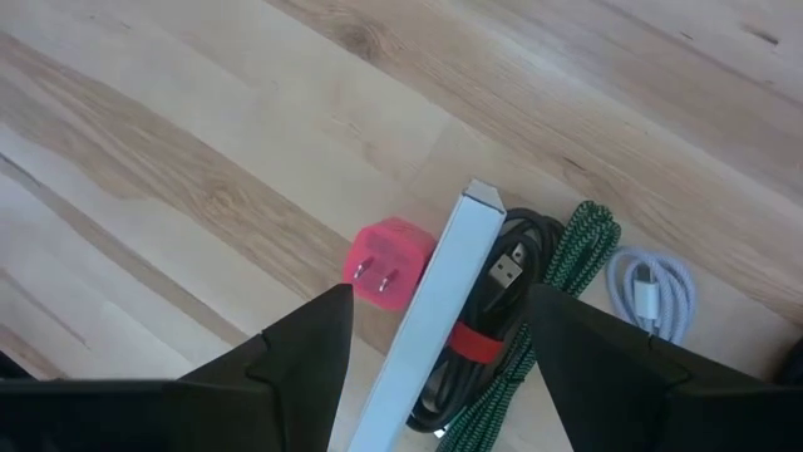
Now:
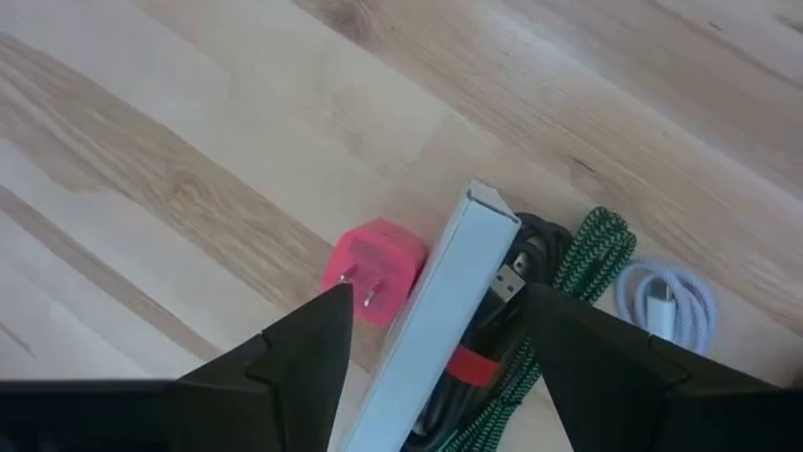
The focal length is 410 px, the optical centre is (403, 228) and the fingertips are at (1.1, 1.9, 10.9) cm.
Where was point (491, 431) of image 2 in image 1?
[496, 405]
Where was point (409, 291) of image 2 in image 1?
[419, 279]
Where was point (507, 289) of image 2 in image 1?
[507, 276]
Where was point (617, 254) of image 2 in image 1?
[605, 242]
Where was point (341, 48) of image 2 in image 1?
[354, 66]
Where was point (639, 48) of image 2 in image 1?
[620, 58]
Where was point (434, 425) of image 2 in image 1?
[444, 401]
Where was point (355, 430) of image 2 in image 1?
[367, 408]
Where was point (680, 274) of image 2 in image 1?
[662, 259]
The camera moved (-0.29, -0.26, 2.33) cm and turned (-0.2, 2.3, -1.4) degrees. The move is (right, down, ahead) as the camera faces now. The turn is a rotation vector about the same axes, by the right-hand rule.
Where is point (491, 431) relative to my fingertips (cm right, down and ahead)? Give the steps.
Same point in image 1: (496, 405)
Lens distortion: small
With the camera's turn undone = (496, 405) rotated by (0.2, -2.3, 1.4) degrees = (474, 404)
Disparity in y = 404 - 431 = -27 px
Pixels from centre = 404 - 228 = 176 px
Depth = (focal length * move down - pixels from centre * move ahead) / disparity = (410 * (-0.26) - 176 * 2.33) / (-27) = (-106.6 - 410.08) / (-27) = -516.68 / (-27) = 19.1 cm
Right of the camera = (x - centre x) * depth / focal length = (491 - 403) * 19.1 / 410 = 4.1 cm
Down from the camera = (y - centre y) * depth / focal length = (431 - 228) * 19.1 / 410 = 9.5 cm
From the fingertips = (right, down, depth) - fingertips = (4.1, 9.5, 19.1) - (1.1, 1.9, 10.9) = (3.0, 7.6, 8.2) cm
Between the fingers? no
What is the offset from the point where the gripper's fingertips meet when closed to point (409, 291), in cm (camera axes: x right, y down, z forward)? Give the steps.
Same point in image 1: (419, 279)
Lens distortion: small, but the shift is too small to rely on once the turn is undone
Depth by eye ~ 15.5 cm
Right of the camera = (x - centre x) * depth / focal length = (409 - 403) * 15.5 / 410 = 0.2 cm
Down from the camera = (y - centre y) * depth / focal length = (291 - 228) * 15.5 / 410 = 2.4 cm
From the fingertips = (right, down, depth) - fingertips = (0.2, 2.4, 15.5) - (1.1, 1.9, 10.9) = (-0.9, 0.5, 4.6) cm
Between the fingers? no
